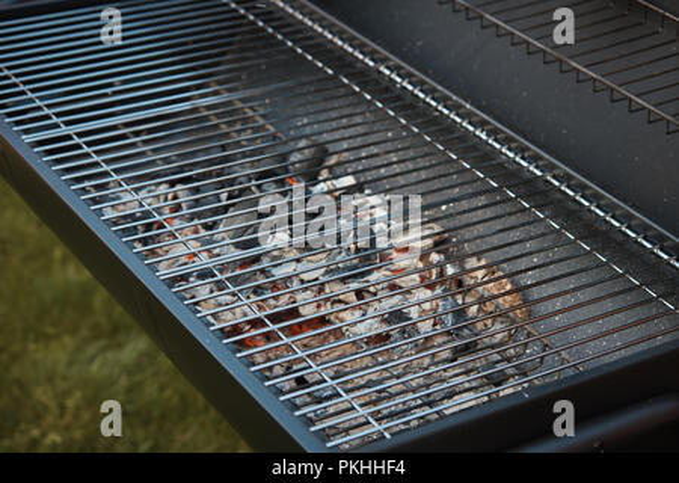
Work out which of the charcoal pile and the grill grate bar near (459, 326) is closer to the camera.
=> the grill grate bar
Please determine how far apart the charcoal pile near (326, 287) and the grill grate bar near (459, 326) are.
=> approximately 22cm
